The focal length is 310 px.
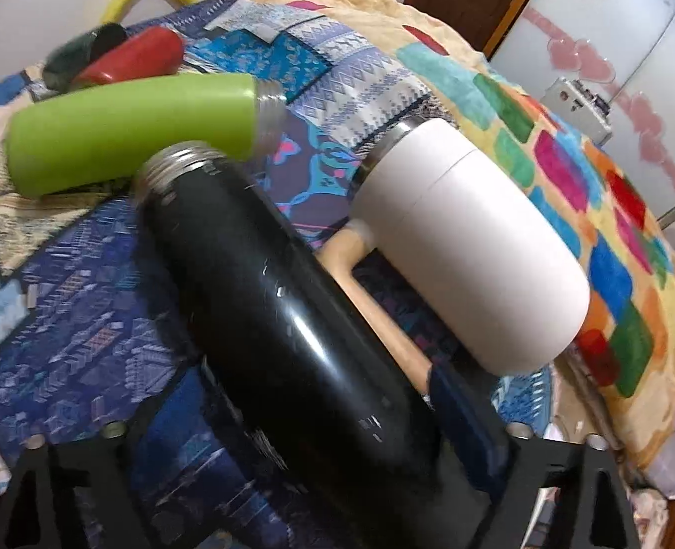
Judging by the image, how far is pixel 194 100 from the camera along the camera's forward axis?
13.5 cm

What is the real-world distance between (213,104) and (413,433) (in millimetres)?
179

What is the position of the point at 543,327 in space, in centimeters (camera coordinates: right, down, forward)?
(9.7, 2.3, 11.9)

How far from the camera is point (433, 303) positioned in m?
0.155

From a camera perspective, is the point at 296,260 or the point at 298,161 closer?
the point at 296,260

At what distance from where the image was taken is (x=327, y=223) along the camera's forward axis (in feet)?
0.621

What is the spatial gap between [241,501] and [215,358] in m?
0.072

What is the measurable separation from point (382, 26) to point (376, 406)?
0.545m

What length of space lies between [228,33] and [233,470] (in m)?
0.601

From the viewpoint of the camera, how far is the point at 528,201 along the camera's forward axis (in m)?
0.132

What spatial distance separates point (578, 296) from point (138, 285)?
220 millimetres

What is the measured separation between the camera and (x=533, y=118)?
18.34 inches

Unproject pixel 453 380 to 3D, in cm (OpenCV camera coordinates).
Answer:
(4.0, 3.5, 9.5)

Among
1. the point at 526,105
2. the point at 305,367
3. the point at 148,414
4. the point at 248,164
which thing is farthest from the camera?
the point at 526,105

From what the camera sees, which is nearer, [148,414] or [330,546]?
[148,414]

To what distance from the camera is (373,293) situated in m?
0.174

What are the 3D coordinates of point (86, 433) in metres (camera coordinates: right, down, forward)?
(-0.113, 0.073, 0.092)

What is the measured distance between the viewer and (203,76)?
0.464ft

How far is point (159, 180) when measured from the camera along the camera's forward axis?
107mm

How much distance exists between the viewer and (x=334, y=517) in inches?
3.48

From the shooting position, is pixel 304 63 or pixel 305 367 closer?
pixel 305 367

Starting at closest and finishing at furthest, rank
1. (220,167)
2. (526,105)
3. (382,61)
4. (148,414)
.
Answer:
(148,414)
(220,167)
(382,61)
(526,105)

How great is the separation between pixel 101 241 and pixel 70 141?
63 mm
